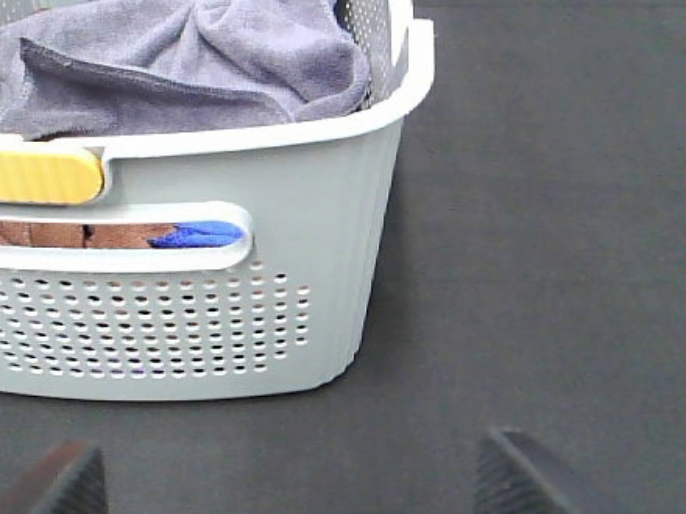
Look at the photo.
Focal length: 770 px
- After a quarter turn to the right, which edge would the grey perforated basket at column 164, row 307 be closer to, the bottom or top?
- Top
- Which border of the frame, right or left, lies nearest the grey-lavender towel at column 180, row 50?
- Left
